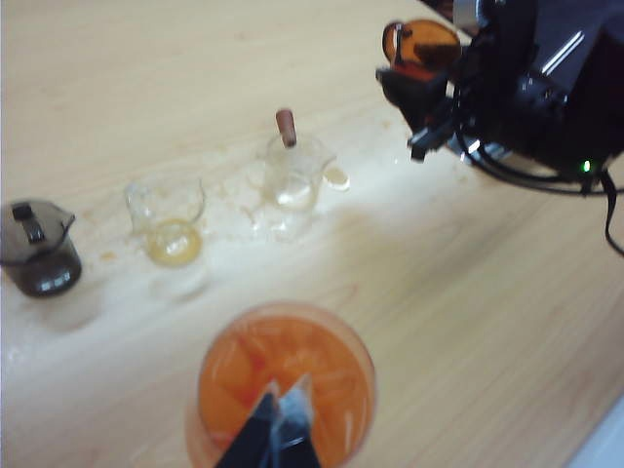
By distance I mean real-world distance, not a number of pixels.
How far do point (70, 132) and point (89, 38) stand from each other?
168 mm

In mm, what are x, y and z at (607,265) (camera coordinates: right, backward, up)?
(316, -489, -33)

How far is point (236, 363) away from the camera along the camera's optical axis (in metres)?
0.179

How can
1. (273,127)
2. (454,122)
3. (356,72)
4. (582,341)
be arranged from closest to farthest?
(454,122) → (582,341) → (273,127) → (356,72)

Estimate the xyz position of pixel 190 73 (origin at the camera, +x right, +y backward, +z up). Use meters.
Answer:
(-0.161, -0.550, 0.200)

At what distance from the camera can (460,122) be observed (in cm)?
36.8

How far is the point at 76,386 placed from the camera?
0.326m

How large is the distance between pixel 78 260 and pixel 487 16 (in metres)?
0.370

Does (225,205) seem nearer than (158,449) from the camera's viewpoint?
No

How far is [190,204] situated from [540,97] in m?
0.321

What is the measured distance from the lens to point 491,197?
520 mm

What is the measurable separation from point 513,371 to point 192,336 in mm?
280

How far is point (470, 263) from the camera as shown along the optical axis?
18.01 inches

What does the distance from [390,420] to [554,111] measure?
10.51 inches

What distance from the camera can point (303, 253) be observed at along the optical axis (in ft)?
1.402

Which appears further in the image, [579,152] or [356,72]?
[356,72]

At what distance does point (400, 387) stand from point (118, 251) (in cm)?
27.1

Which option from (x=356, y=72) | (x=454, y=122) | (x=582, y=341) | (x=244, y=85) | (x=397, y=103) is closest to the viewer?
(x=454, y=122)

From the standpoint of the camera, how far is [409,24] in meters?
0.400

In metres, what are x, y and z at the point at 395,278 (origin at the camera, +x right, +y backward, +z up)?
(0.073, -0.430, -0.042)

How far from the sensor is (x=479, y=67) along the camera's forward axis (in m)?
0.345

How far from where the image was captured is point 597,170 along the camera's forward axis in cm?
31.1

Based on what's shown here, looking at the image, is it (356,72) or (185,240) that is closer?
(185,240)
